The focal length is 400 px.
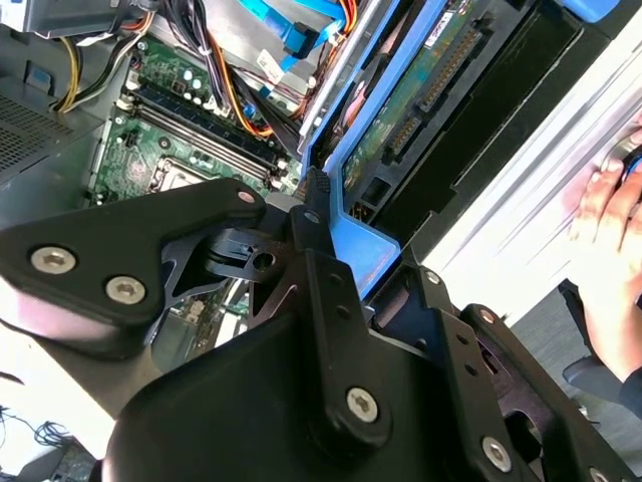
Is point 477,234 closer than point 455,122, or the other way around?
point 455,122

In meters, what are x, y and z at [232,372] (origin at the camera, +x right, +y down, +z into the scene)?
(-0.015, 0.023, 0.067)

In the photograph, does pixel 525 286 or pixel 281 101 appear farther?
pixel 525 286

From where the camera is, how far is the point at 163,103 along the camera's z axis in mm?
331

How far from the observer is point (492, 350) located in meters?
0.110

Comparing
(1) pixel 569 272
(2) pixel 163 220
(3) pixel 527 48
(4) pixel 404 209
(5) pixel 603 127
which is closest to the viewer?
(2) pixel 163 220

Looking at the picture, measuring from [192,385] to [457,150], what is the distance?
0.115 meters

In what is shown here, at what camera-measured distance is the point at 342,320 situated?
0.081 m

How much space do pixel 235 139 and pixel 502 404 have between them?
0.303m

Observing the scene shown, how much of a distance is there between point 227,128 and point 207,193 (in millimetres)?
265

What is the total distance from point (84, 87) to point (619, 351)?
0.678 m

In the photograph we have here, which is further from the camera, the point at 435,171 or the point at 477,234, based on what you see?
the point at 477,234

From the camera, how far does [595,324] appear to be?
0.502m

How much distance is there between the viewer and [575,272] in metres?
0.463

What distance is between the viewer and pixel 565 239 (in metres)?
0.442

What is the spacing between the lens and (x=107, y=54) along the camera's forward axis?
342mm

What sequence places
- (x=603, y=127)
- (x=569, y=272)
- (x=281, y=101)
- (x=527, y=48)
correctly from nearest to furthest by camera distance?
(x=527, y=48) < (x=281, y=101) < (x=603, y=127) < (x=569, y=272)

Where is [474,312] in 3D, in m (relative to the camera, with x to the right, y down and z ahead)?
(0.047, 0.022, 0.119)

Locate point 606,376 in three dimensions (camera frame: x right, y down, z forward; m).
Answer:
(0.499, 0.240, 0.684)

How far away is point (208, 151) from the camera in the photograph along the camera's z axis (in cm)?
37.0

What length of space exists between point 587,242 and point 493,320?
36.1 cm

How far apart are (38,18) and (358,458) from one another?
254 millimetres

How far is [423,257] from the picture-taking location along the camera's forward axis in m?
0.246
